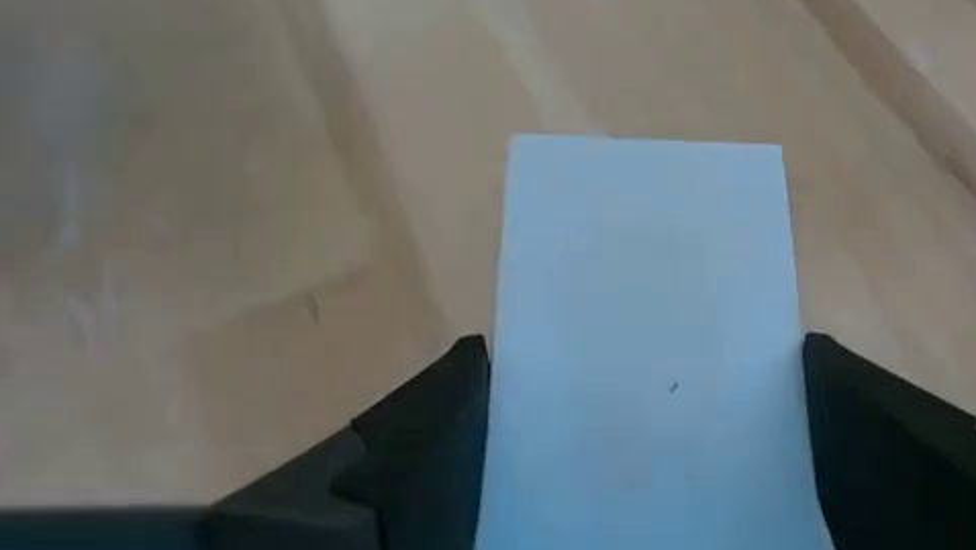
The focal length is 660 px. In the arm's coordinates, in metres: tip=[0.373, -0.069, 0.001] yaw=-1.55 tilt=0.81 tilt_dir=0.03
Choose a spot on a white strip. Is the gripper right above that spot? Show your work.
White strip: at (652, 526)
Spot straight below the gripper: (635, 416)
Gap right in the image ~ 0.003 m
Gap up in the image ~ -0.020 m
Image right, in the arm's axes = (cos(yaw), sin(yaw)) = (cos(-1.55), sin(-1.55)) = (0.021, -1.000)
Image up, in the arm's axes = (-sin(yaw), cos(yaw)) = (1.000, 0.021)
Move = gap right * image right + gap up * image up = 0.003 * (0.021, -1.000) + (-0.020) * (1.000, 0.021) = (-0.020, -0.003) m
Goal = tip + move = (0.373, -0.069) + (-0.020, -0.003) = (0.353, -0.072) m
Distance to move = sqrt((-0.020)**2 + (-0.003)**2) = 0.02022 m
Lined up (within 0.02 m)? 0.02022 >= 0.02, so no
